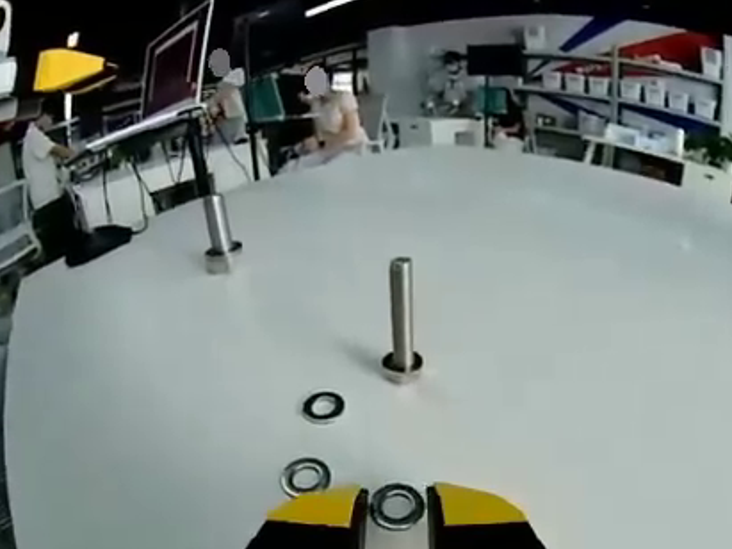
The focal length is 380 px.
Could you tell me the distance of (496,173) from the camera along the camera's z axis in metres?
0.687

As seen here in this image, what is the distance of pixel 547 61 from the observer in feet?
11.759

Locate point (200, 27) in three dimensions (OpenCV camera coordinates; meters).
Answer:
(-0.347, -0.527, 0.608)

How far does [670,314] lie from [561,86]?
4515mm

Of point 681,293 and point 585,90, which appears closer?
point 681,293

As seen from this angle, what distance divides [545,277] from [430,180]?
1.276 feet

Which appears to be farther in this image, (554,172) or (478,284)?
(554,172)

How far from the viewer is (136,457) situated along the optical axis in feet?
0.443

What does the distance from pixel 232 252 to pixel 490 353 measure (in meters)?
0.230

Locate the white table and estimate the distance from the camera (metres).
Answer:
(642, 396), 0.147 metres

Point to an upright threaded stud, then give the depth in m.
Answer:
[401,311], 0.162 m

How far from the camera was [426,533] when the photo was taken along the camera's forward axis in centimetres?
10.3

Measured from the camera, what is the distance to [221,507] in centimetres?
11.5

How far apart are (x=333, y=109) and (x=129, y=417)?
237.1 cm

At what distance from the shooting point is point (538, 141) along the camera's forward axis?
394.1 centimetres

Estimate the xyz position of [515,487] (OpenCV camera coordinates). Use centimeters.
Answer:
(5.6, 7.8, 11.6)

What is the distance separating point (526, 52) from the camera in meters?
3.724

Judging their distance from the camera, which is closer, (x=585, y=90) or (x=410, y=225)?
(x=410, y=225)

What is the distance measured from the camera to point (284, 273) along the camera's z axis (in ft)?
1.001

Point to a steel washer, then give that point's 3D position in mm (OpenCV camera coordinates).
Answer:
(398, 507), at (11, 81, 114)
